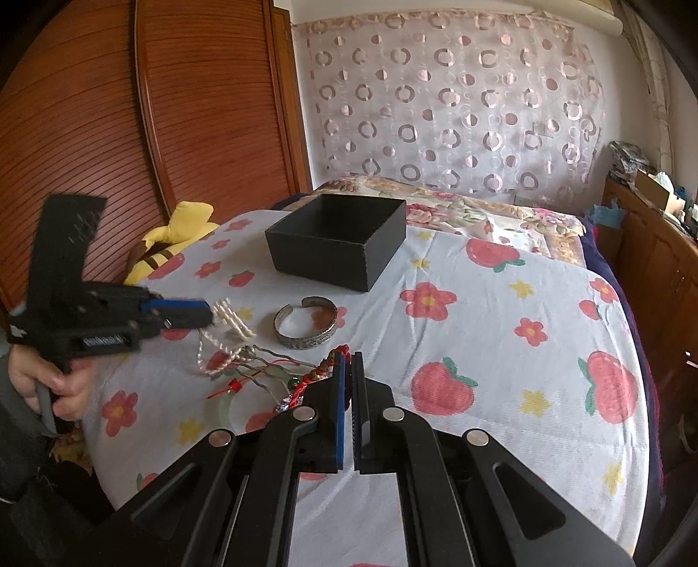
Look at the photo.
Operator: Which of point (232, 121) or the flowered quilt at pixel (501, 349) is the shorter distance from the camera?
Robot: flowered quilt at pixel (501, 349)
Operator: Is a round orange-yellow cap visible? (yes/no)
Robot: No
